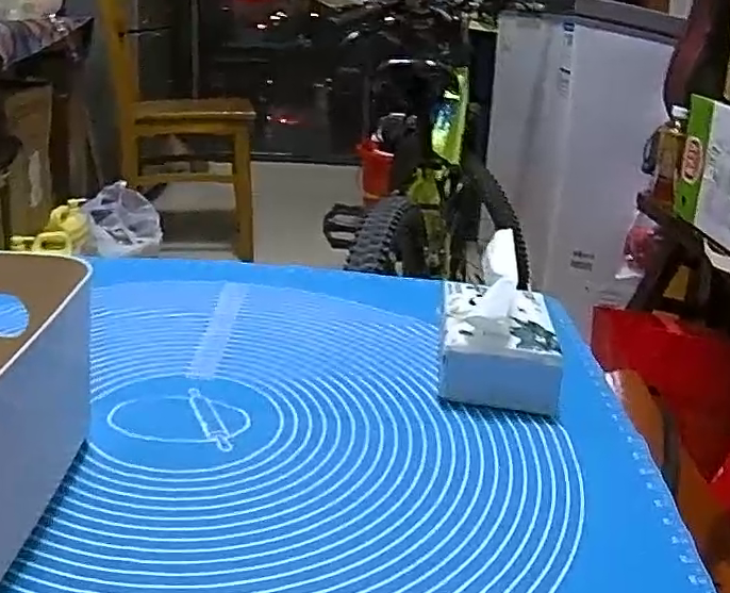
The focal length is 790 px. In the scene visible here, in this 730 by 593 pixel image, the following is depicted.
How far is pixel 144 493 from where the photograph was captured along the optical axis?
446mm

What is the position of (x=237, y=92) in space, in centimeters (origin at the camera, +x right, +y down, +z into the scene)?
(-51.2, -89.8, 336.5)

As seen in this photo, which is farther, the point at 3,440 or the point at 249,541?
the point at 249,541

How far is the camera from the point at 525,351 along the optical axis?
57.6 centimetres

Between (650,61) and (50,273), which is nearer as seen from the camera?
(50,273)

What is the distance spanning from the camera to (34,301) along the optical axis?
19.22 inches

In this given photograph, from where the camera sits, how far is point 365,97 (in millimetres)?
3418

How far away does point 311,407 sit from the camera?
565 millimetres

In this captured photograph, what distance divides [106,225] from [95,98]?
399 millimetres

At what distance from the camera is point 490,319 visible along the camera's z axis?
57.2cm

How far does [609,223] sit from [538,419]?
1187mm

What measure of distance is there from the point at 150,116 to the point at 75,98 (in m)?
0.21

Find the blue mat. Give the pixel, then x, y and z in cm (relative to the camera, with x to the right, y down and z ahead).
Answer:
(307, 540), at (-3.0, 13.3, 42.2)

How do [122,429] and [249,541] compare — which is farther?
[122,429]

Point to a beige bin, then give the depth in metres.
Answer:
[30, 413], 0.365 metres

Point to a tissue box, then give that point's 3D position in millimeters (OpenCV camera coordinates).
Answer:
(499,356), at (98, 40, 577)

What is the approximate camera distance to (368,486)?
47.9cm

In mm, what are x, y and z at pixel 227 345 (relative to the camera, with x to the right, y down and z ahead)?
(-114, 40, 655)

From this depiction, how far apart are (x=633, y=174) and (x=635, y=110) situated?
0.14 m

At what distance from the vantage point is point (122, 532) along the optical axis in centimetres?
40.8
